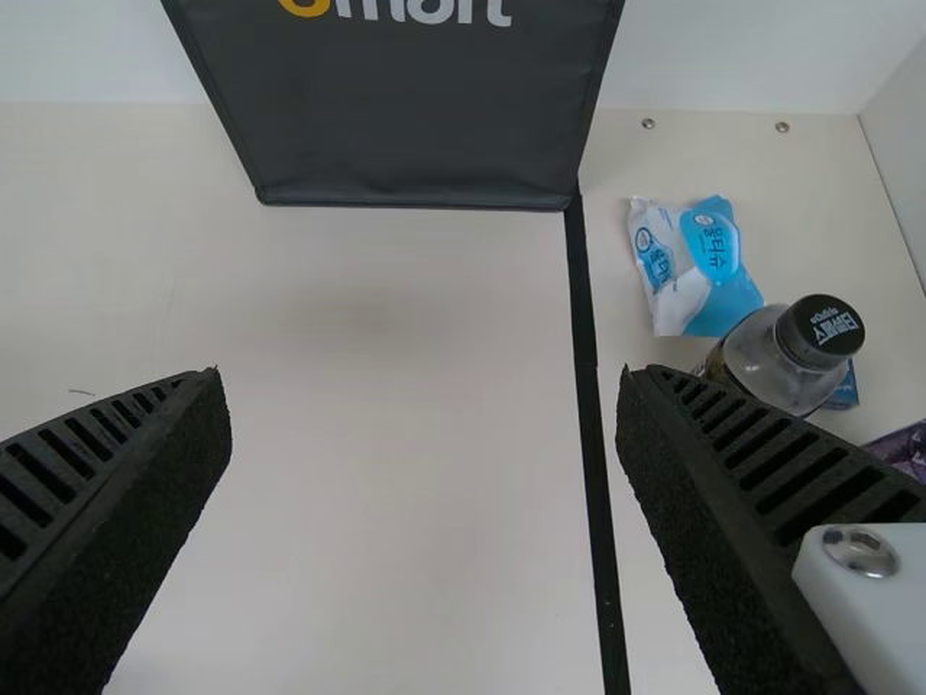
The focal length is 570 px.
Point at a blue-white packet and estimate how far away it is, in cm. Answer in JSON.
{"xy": [699, 288], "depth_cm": 44.1}
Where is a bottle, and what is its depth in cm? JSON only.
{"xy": [786, 355], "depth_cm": 31.8}
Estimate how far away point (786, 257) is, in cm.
52.3
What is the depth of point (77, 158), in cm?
55.8
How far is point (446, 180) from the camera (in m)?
0.511
